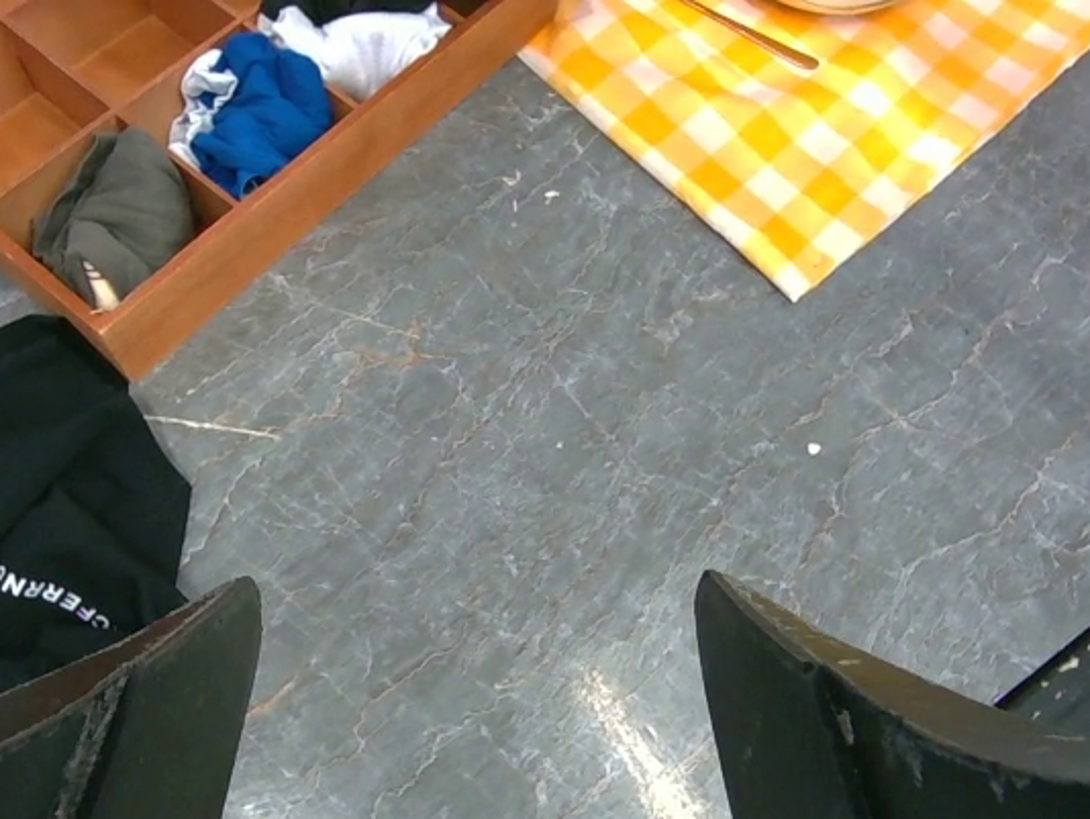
**Question:** Which side should I shove the grey-green cloth at pixel <123, 219> from, right or left, so it slides out of the frame across the more distant side edge?
**Answer:** Left

**Question:** As a diptych made by cutting this image in two, which panel omits the grey-green cloth at pixel <123, 219>, left or right?
**Answer:** Right

**Question:** Is the right half of the image free of the blue cloth at pixel <274, 117>?
**Answer:** Yes

